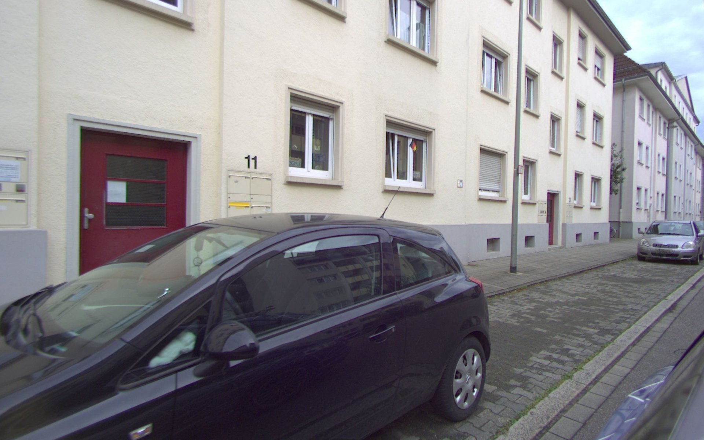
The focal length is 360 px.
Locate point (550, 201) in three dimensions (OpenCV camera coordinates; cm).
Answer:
(884, -59, 1588)

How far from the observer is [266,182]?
5.92 metres

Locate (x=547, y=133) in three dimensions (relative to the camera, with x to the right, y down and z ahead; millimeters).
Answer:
(7589, -3007, 13815)

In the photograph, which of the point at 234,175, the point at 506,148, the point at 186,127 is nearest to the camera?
the point at 186,127

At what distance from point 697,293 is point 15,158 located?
11341 mm

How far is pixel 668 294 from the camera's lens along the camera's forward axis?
6.99m

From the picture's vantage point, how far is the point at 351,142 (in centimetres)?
708

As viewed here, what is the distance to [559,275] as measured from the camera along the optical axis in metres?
8.86

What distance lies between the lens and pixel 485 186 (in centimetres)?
1118

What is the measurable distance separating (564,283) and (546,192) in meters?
6.88

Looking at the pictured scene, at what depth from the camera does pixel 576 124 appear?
52.2ft

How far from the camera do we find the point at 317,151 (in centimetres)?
735

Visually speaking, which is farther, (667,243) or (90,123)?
(667,243)

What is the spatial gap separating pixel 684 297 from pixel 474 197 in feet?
16.3

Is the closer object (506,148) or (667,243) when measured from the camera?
(506,148)

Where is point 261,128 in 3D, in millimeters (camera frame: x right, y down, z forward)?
(-1376, -1353, 5829)

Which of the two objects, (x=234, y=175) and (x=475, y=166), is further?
(x=475, y=166)

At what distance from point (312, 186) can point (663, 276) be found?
949 cm

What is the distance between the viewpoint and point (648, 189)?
2655 centimetres

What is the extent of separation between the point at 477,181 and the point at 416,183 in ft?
9.29

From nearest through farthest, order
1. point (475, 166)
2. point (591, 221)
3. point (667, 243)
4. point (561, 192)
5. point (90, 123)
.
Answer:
point (90, 123) → point (475, 166) → point (667, 243) → point (561, 192) → point (591, 221)

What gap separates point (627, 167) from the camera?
21.8 metres

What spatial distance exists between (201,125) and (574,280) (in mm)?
8552
